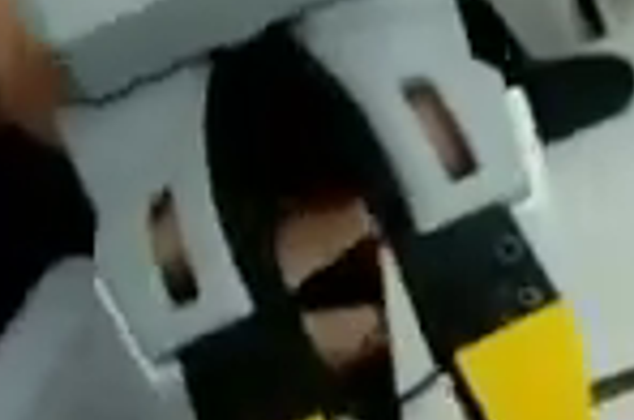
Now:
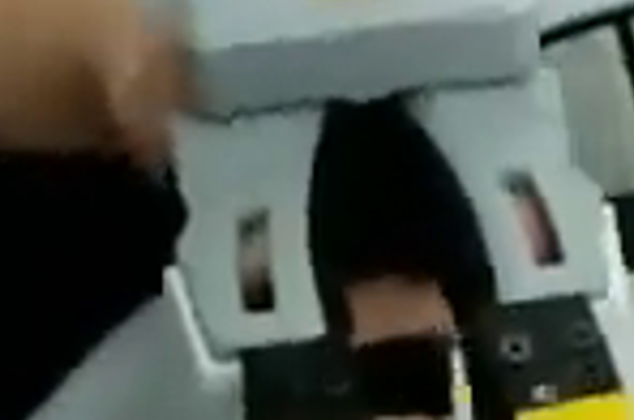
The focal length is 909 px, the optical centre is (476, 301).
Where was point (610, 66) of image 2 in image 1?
out of view
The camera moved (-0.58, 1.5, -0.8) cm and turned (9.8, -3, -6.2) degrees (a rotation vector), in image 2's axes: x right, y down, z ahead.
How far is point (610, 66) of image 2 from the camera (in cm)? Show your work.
Match in image 1: out of view, so can't triangulate
Estimated depth ≈ 170.6 cm
